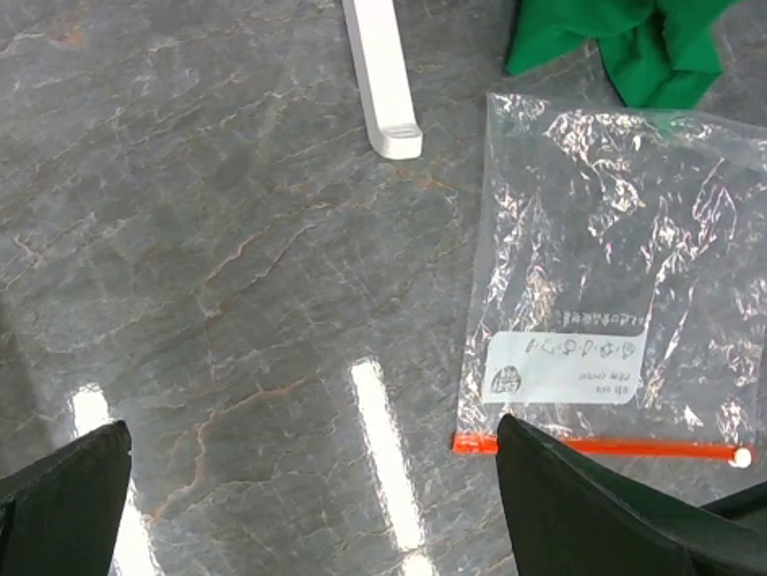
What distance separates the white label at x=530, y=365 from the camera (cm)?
Approximately 47.7 cm.
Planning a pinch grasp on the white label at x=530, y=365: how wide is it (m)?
Approximately 0.052 m.
